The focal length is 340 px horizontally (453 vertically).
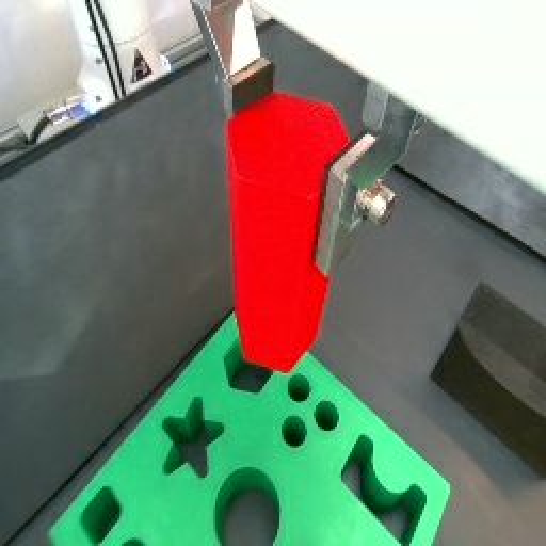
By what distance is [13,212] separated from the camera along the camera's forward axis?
0.983 feet

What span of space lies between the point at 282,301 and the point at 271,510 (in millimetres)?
217

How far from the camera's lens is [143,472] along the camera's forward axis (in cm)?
28.0

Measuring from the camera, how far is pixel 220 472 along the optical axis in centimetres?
27.9

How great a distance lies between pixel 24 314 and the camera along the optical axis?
303mm

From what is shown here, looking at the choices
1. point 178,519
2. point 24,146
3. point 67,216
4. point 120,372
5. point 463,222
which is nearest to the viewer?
point 178,519

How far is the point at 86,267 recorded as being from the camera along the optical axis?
0.330 meters

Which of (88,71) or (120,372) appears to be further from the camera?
(88,71)

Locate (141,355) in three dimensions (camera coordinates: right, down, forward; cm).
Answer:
(-13.4, 6.4, 35.7)

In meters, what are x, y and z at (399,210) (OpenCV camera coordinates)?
(0.203, -0.075, 0.508)

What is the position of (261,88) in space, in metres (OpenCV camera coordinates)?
(-0.002, -0.057, 0.136)

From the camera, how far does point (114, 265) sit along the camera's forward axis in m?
0.344

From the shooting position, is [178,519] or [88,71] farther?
[88,71]

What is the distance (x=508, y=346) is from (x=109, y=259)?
17.46 inches

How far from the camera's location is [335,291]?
43.4 centimetres

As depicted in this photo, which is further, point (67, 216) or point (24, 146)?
point (24, 146)

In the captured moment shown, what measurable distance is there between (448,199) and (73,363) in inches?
20.61

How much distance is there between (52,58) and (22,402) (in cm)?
68.2

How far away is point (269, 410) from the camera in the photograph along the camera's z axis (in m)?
0.304

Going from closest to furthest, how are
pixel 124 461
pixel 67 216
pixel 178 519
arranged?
1. pixel 178 519
2. pixel 124 461
3. pixel 67 216

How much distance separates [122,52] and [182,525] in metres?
0.460

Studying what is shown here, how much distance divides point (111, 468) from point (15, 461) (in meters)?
0.095

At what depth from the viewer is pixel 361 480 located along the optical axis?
0.313 meters
